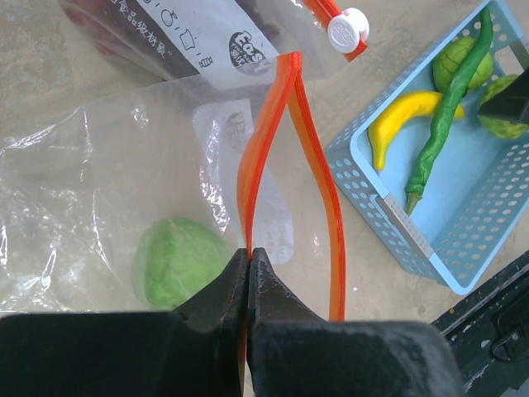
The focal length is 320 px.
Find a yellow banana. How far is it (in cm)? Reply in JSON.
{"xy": [397, 116], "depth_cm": 37.2}
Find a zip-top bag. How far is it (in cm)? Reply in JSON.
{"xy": [91, 174], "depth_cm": 29.0}
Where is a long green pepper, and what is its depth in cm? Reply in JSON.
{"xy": [446, 116], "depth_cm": 37.8}
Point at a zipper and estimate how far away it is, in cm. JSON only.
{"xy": [259, 148], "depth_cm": 13.8}
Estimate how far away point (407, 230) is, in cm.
30.6
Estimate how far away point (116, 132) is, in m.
0.299
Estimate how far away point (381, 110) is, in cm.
30.7
